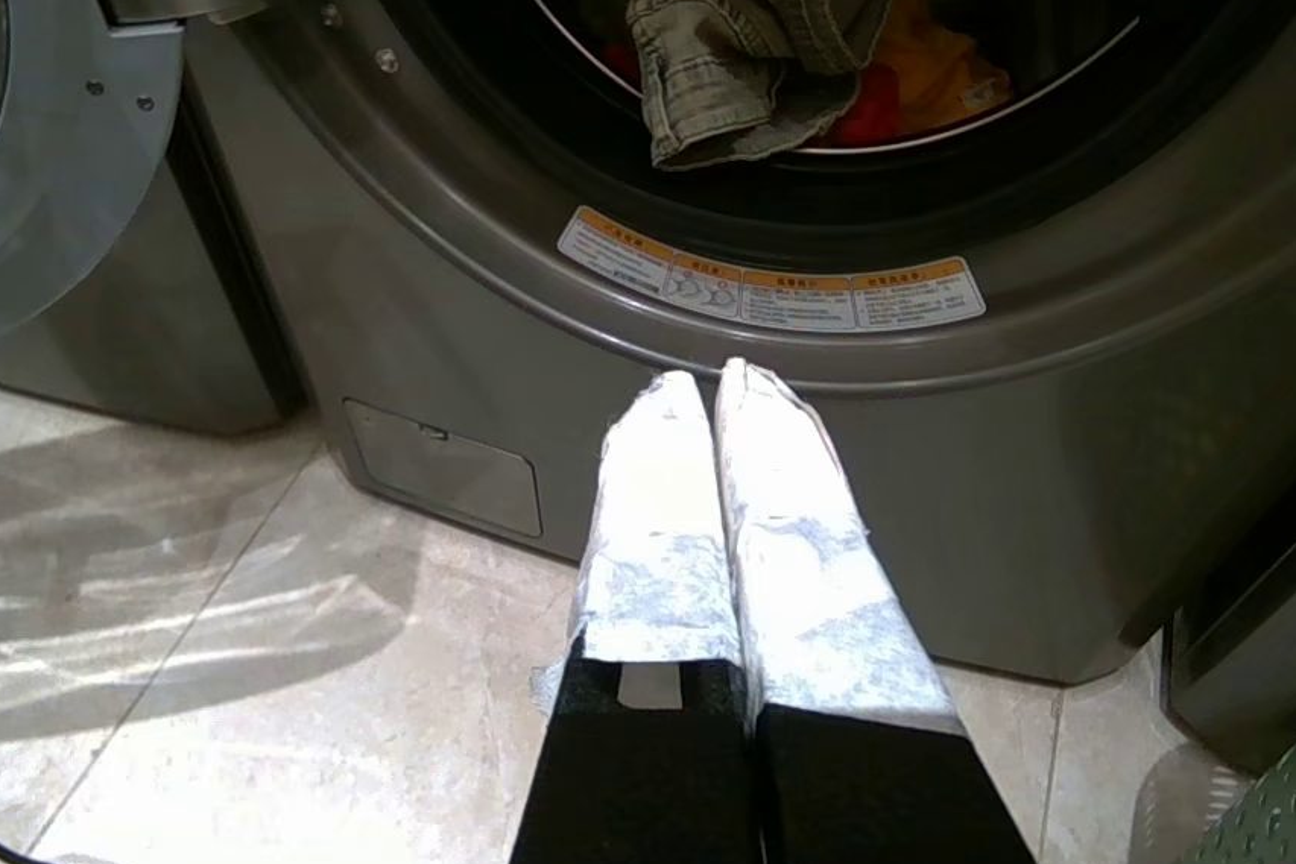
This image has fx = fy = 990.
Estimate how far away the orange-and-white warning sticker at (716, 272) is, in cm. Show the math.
True size ~ 23.9 cm
Endpoints: (559, 251), (984, 308)
Size in the image = sqrt((984 - 559)**2 + (308 - 251)**2) = 429 px
Distance = focal length * true size / size in the image = 990 * 23.9 / 429 = 55.2 cm
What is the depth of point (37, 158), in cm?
47.4
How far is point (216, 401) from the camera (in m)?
0.853
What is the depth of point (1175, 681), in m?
0.729
